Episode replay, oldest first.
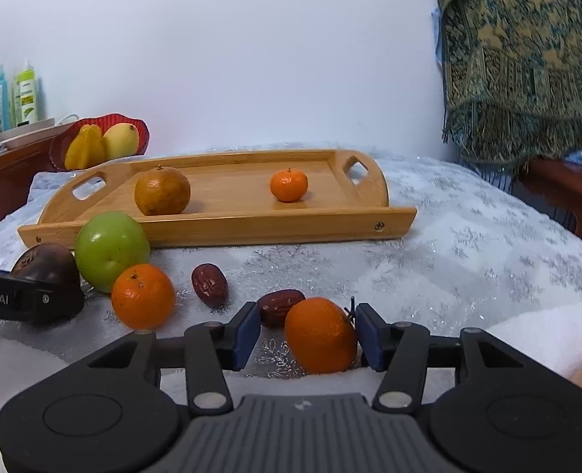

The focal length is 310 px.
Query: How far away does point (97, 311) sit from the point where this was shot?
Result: 18.6 centimetres.
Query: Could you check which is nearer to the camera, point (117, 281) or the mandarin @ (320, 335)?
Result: The mandarin @ (320, 335).
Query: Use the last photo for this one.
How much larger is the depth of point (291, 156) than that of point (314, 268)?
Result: 24.0 centimetres.
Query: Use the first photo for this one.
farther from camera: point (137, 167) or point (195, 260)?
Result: Point (137, 167).
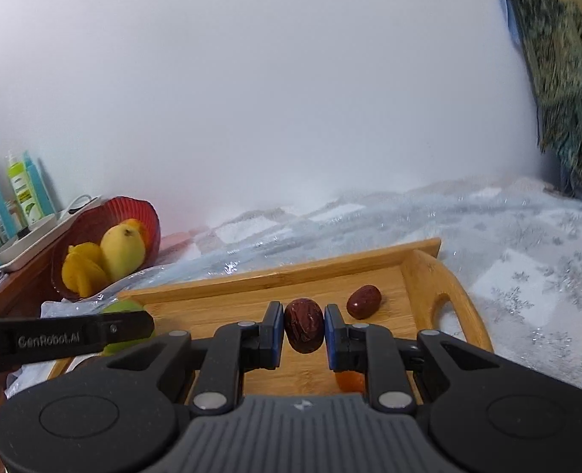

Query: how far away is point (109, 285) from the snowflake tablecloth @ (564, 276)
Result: 55.6 centimetres.
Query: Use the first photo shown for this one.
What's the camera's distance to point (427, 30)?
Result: 62.9 centimetres.
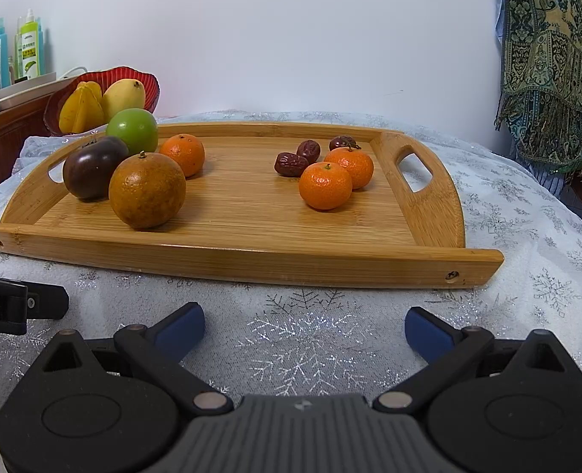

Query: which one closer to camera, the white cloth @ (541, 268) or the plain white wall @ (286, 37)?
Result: The white cloth.
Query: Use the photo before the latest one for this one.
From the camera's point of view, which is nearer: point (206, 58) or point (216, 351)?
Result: Point (216, 351).
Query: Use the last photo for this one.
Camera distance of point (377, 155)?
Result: 32.3 centimetres.
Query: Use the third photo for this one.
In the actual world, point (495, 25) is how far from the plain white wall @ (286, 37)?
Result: 47.0 centimetres.
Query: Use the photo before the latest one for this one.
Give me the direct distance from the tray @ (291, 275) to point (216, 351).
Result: 23.2 centimetres.
